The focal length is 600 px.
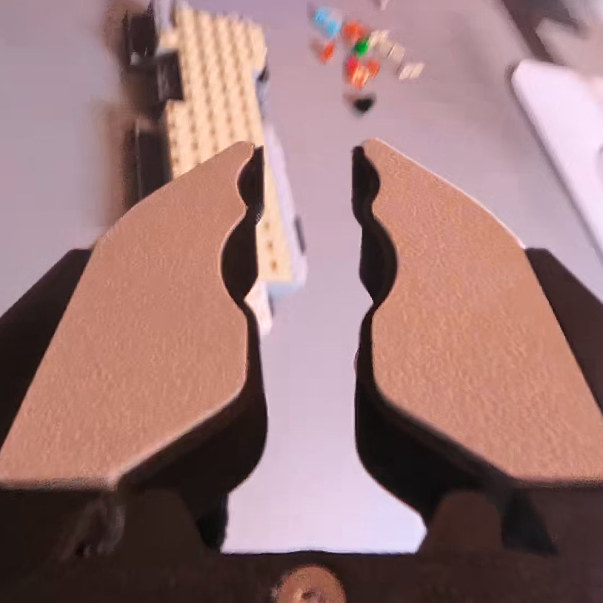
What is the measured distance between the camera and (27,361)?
3.13 inches

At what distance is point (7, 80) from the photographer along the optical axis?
21.0 centimetres

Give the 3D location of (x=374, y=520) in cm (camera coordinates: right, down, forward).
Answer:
(2.5, 7.0, 22.0)

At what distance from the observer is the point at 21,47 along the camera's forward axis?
0.218 meters

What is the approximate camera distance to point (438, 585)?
0.056 metres

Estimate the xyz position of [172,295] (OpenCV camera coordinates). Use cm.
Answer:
(-1.8, -0.2, 8.8)

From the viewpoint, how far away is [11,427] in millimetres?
73

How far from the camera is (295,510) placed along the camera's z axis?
208mm

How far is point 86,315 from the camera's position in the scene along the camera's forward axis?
0.085 m

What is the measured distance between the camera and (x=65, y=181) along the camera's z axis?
0.207 metres

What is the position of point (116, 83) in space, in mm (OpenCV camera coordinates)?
(-76, -91, 234)

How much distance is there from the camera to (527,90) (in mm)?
404
